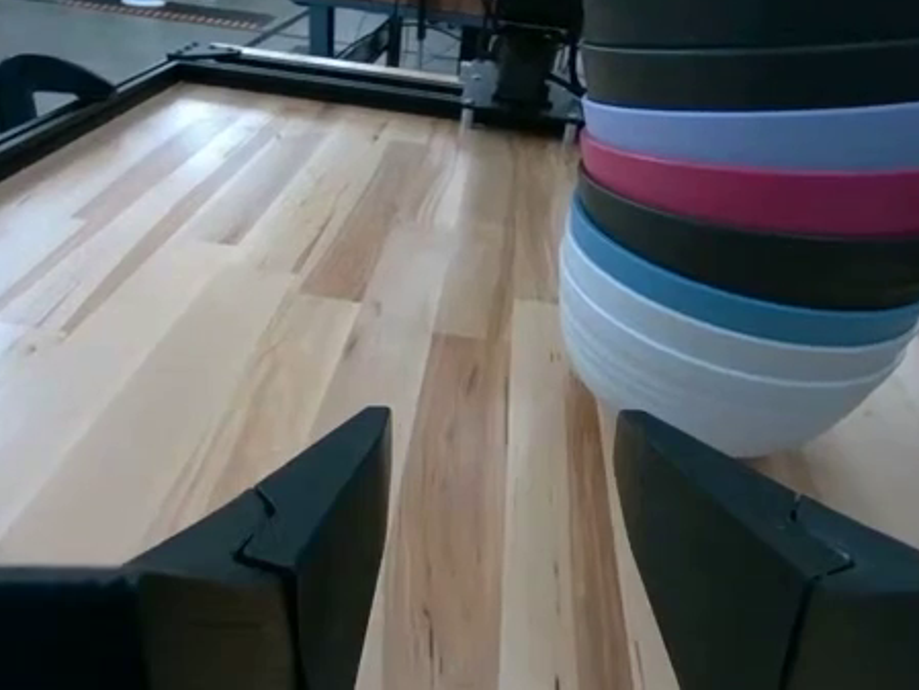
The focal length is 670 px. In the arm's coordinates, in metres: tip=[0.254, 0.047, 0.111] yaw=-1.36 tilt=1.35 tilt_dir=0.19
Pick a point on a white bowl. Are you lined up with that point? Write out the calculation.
White bowl: pixel (766, 359)
Going straight down, the gripper lands: below the image
Offset right in the image ≈ 0.099 m
Offset up in the image ≈ 0.099 m
Image right, in the arm's axes = (cos(yaw), sin(yaw)) = (cos(-1.36), sin(-1.36)) = (0.209, -0.978)
Image up, in the arm's axes = (-sin(yaw), cos(yaw)) = (0.978, 0.209)
Move = offset right × image right + offset up × image up = 0.099 × (0.209, -0.978) + 0.099 × (0.978, 0.209) = (0.118, -0.076) m
New position = tip + move = (0.254, 0.047) + (0.118, -0.076) = (0.372, -0.029) m
Length of the move = √(0.118² + (-0.076)²) = 0.140 m
Lined up (within 0.02 m)? 0.140 ≥ 0.02, so no
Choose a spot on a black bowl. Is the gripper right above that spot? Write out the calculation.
Black bowl: pixel (848, 273)
Going straight down, the gripper lands: below the image
Offset right in the image ≈ 0.117 m
Offset up in the image ≈ 0.105 m
Image right, in the arm's axes = (cos(yaw), sin(yaw)) = (cos(-1.36), sin(-1.36)) = (0.209, -0.978)
Image up, in the arm's axes = (-sin(yaw), cos(yaw)) = (0.978, 0.209)
Move = offset right × image right + offset up × image up = 0.117 × (0.209, -0.978) + 0.105 × (0.978, 0.209) = (0.127, -0.092) m
New position = tip + move = (0.254, 0.047) + (0.127, -0.092) = (0.381, -0.045) m
Length of the move = √(0.127² + (-0.092)²) = 0.157 m
Lined up (within 0.02 m)? 0.157 ≥ 0.02, so no
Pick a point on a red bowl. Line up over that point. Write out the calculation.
Red bowl: pixel (811, 201)
Going straight down, the gripper lands: below the image
Offset right in the image ≈ 0.098 m
Offset up in the image ≈ 0.109 m
Image right, in the arm's axes = (cos(yaw), sin(yaw)) = (cos(-1.36), sin(-1.36)) = (0.209, -0.978)
Image up, in the arm's axes = (-sin(yaw), cos(yaw)) = (0.978, 0.209)
Move = offset right × image right + offset up × image up = 0.098 × (0.209, -0.978) + 0.109 × (0.978, 0.209) = (0.127, -0.073) m
New position = tip + move = (0.254, 0.047) + (0.127, -0.073) = (0.381, -0.026) m
Length of the move = √(0.127² + (-0.073)²) = 0.146 m
Lined up already (within 0.02 m)? 0.146 ≥ 0.02, so no
